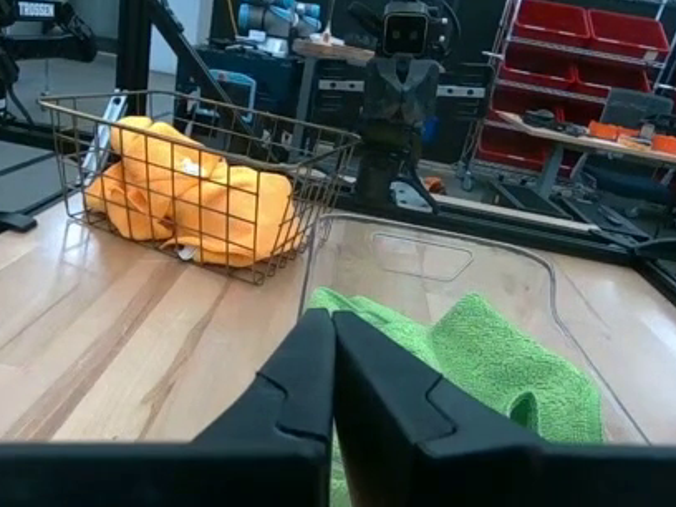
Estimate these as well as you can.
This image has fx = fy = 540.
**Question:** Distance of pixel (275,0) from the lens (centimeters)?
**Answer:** 249 centimeters

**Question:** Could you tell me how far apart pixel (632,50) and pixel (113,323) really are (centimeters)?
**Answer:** 418 centimeters

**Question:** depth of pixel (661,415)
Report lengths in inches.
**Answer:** 17 inches

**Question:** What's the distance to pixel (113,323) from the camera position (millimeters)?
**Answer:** 391 millimeters

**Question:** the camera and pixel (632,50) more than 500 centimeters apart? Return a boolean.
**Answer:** false

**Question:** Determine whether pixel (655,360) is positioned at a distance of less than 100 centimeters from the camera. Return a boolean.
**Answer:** true

